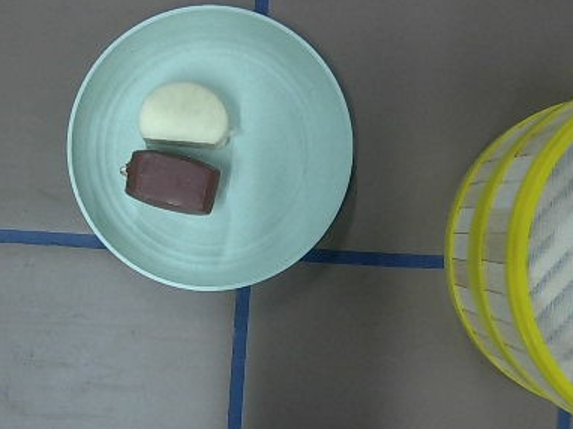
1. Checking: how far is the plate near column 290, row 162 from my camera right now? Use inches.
20.2 inches
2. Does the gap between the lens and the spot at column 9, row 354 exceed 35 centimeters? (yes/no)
yes
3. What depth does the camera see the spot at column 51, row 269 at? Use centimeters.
50.0 centimeters
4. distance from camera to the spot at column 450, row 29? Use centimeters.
52.7 centimeters
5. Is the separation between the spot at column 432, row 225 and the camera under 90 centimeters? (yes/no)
yes
